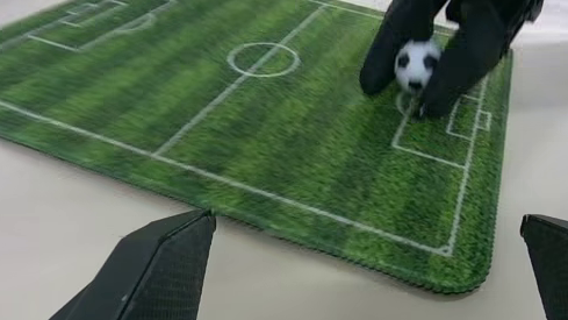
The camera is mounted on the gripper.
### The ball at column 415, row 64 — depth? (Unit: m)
~0.20 m

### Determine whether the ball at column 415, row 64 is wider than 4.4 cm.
Nope

